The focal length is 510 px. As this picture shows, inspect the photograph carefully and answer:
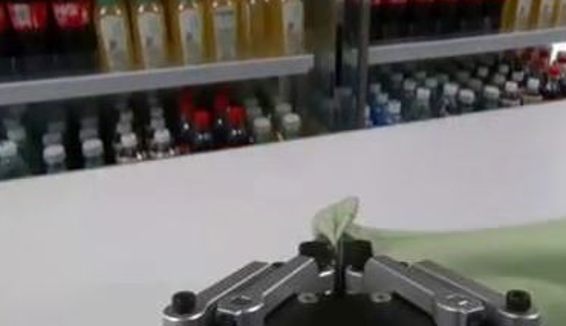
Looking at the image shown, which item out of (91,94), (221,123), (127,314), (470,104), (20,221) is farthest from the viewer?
(470,104)

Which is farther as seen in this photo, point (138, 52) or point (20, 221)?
point (138, 52)

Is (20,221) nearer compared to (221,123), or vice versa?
(20,221)

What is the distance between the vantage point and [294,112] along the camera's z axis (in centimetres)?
128.5

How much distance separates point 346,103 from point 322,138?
50.8cm

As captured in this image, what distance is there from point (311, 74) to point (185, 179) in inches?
25.74

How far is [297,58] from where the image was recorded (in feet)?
3.48

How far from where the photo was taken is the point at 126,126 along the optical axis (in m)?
1.11

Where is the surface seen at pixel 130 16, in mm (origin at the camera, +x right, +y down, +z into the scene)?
(-295, -285, 970)

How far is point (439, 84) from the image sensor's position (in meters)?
1.32

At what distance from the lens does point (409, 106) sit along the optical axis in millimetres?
1259

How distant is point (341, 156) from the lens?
0.54m

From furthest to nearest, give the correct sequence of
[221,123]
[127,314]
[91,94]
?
[221,123] → [91,94] → [127,314]

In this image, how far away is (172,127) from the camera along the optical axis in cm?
114.4

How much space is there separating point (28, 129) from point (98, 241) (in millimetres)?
792

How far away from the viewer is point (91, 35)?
37.52 inches

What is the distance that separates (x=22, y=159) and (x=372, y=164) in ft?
2.50

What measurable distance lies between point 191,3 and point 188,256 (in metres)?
0.70

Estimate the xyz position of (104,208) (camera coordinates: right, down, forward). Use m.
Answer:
(-0.157, 0.040, 0.456)

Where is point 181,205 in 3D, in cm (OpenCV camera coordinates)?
(-9.1, 3.8, 46.0)

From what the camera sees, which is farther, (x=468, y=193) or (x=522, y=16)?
(x=522, y=16)

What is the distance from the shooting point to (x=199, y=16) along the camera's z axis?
990 millimetres

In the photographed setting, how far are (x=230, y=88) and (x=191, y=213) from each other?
822mm
